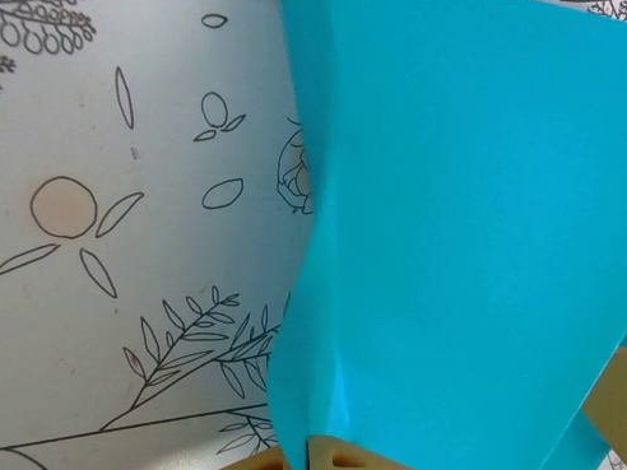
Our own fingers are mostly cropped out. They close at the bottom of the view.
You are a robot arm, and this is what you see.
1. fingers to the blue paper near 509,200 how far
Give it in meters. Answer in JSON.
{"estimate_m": 0.066}
